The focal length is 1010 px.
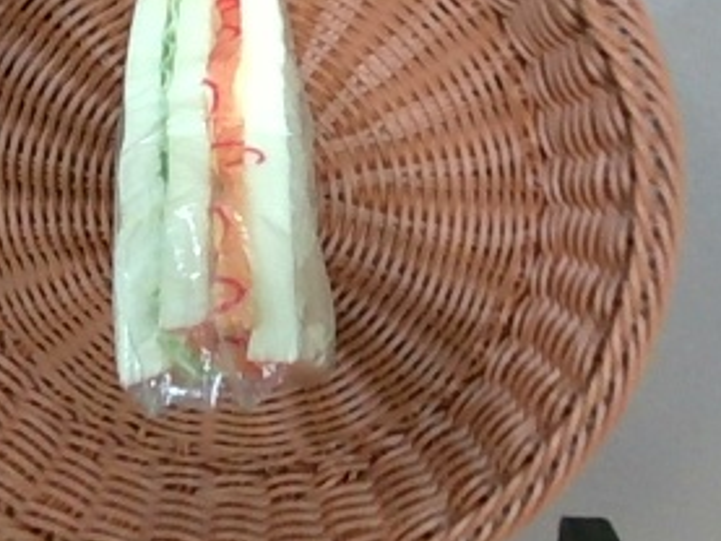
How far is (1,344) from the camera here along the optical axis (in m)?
0.381

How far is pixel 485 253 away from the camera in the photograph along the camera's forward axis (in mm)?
365

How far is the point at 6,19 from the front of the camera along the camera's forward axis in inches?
13.81

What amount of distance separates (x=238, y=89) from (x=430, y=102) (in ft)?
0.277

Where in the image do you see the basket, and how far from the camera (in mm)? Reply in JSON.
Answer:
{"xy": [545, 92], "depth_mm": 346}

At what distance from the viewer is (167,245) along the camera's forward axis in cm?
26.7

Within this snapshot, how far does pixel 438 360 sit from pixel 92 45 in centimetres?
16.9

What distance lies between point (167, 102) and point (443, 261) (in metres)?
0.121

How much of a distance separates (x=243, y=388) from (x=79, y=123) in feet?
0.469

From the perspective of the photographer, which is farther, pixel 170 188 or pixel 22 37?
pixel 22 37

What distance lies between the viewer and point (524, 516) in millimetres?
343

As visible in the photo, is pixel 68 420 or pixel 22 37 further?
pixel 68 420

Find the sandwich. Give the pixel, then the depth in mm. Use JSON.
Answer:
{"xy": [219, 170], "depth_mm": 278}

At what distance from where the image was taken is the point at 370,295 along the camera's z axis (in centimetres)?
36.8

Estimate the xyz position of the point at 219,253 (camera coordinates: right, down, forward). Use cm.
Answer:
(-3.7, -0.5, 26.7)

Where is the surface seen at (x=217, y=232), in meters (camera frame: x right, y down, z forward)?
(-0.038, -0.010, 0.269)

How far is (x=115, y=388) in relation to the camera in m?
0.381

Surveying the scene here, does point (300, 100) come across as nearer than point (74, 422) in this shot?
Yes

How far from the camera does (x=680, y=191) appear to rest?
315 mm
